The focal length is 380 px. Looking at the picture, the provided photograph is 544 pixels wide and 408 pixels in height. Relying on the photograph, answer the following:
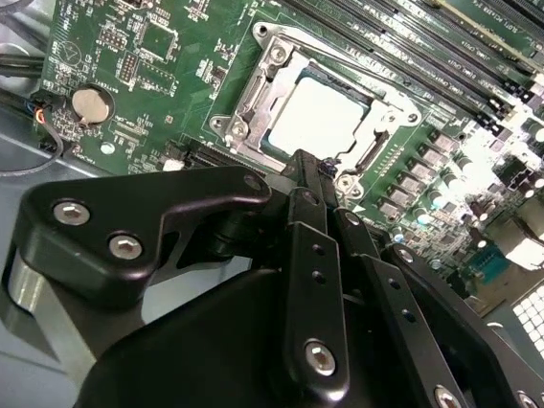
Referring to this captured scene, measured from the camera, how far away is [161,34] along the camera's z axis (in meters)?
0.191

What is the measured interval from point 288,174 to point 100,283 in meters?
0.097

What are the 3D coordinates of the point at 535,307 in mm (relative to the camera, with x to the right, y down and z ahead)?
(156, 61, 219)

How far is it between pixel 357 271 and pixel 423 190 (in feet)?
0.498

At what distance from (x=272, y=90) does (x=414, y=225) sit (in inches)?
5.08

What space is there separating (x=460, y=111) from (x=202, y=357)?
196mm

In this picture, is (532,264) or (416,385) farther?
(532,264)

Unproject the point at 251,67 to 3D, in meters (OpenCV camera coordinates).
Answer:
(-0.011, -0.072, 0.197)

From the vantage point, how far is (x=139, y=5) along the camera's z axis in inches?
6.77

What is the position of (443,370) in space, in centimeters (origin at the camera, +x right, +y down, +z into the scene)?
(3.3, 3.2, 7.3)

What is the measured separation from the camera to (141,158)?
0.230 meters

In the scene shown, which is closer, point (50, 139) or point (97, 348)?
point (97, 348)

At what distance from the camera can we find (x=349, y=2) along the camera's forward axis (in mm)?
175

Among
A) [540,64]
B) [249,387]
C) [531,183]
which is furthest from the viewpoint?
[531,183]

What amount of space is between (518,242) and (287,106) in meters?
0.155

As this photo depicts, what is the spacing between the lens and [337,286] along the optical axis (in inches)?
3.27

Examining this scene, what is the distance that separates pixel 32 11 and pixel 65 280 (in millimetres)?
200

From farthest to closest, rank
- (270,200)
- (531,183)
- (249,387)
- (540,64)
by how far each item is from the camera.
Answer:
(531,183), (540,64), (270,200), (249,387)

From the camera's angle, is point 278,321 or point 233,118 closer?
point 278,321

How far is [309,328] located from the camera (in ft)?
0.223

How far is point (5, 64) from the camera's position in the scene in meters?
0.211

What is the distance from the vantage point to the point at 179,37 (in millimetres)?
191

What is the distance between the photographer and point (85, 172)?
23.0 cm
